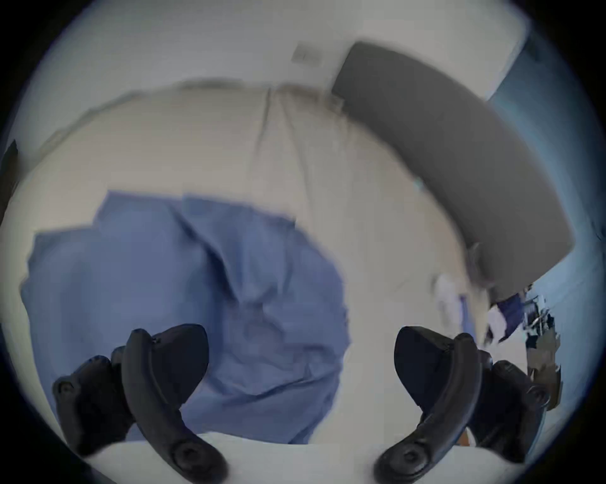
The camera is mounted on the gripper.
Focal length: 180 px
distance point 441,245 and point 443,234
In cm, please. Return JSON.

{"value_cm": 8.4}

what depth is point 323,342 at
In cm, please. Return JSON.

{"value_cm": 22.6}

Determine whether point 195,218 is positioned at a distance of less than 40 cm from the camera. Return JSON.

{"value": true}

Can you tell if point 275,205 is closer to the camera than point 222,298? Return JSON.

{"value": false}

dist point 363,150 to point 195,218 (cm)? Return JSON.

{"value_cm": 68.3}

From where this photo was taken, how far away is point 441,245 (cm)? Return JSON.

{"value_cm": 48.2}

